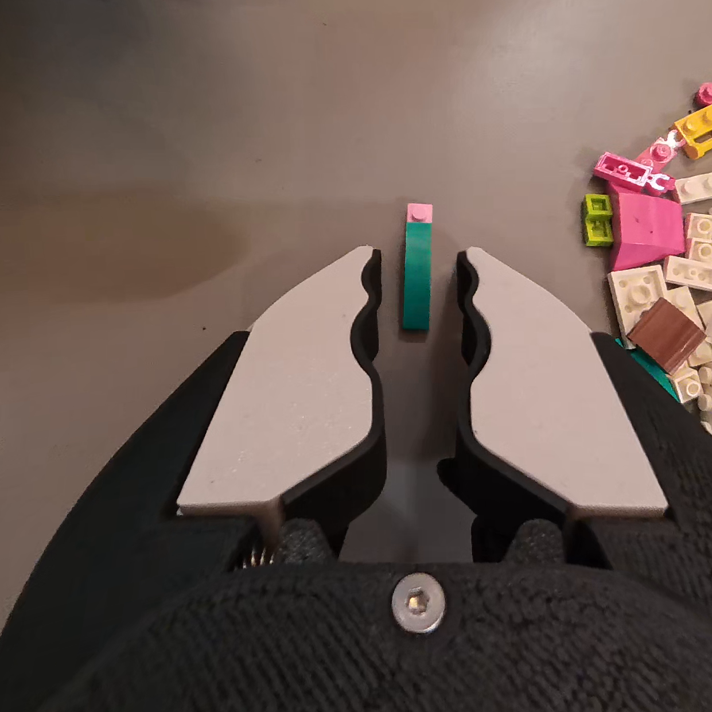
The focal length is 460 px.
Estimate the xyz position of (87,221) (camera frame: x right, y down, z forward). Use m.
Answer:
(-0.085, -0.046, 0.158)

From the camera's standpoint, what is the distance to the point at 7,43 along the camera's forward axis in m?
0.165

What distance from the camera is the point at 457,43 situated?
0.144 m

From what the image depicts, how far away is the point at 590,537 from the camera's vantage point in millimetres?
62

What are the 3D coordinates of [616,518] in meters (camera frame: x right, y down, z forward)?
(0.036, 0.021, 0.062)

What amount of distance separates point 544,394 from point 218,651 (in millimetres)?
56

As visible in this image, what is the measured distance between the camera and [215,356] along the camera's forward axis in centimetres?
9.4

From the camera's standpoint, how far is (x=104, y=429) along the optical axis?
15.5 cm

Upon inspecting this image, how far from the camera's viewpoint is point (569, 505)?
0.064m

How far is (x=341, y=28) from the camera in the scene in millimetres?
150

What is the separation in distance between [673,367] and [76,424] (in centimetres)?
17.6

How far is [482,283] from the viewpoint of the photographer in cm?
10.4

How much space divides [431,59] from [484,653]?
6.47 inches

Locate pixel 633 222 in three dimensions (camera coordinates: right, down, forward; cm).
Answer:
(8.5, -4.1, 12.6)

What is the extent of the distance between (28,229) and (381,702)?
0.171m

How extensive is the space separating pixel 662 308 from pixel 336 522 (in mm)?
109

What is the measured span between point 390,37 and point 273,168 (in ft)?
0.207

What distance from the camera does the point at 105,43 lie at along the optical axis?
0.526 feet
